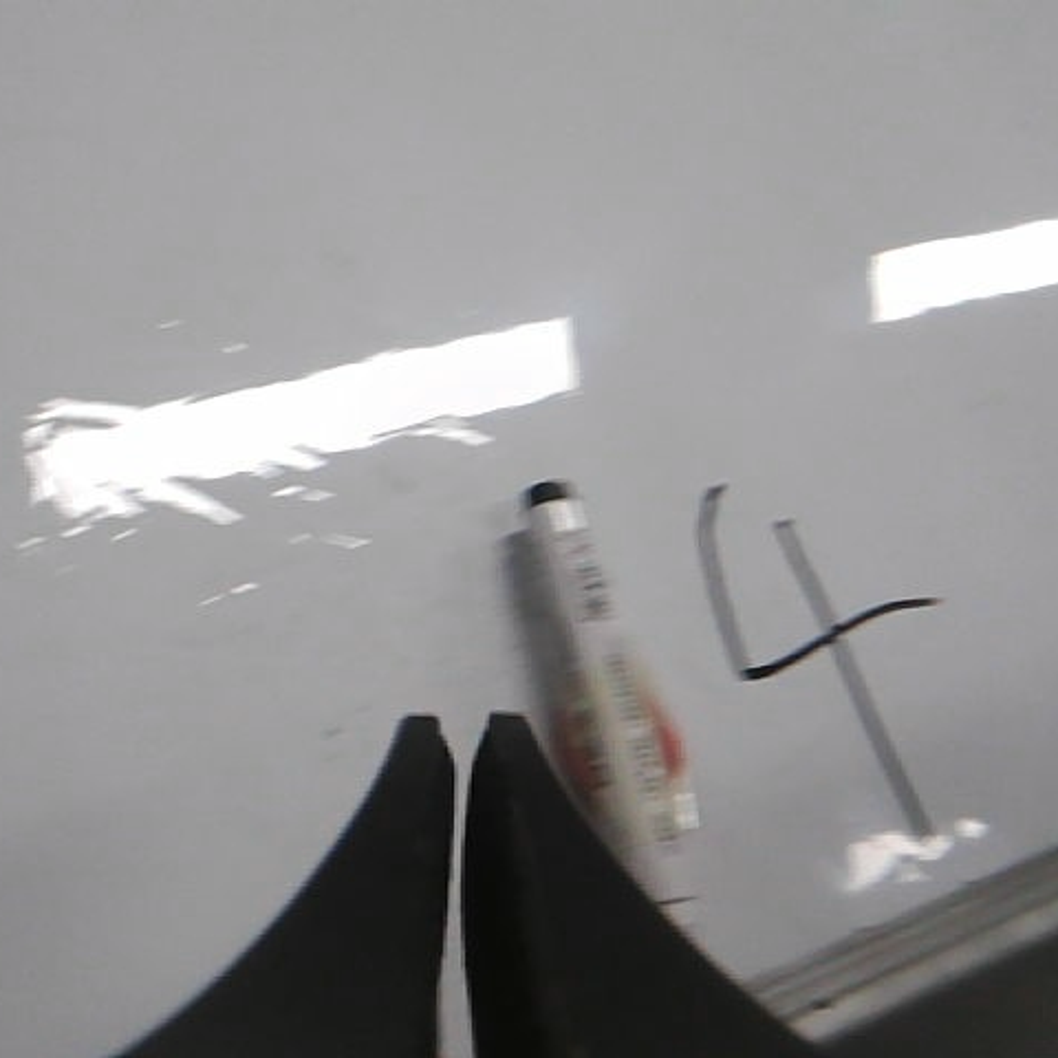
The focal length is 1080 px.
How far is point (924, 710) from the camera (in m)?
0.314
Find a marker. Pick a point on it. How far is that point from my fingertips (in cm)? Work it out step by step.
Where the fingertips would meet: at (457, 794), depth ≈ 11.6 cm
Marker: at (616, 737), depth ≈ 25.6 cm
Ahead = object depth − fingertip depth = 25.6 − 11.6 = 14.0 cm
Right of the fingertips ≈ 3.7 cm
Down from the fingertips ≈ 2.6 cm
Distance = √(ahead² + right² + down²) = √(14.0² + 3.7² + 2.6²) = 14.7 cm
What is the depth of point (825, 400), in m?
0.350
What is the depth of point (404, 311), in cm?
31.8
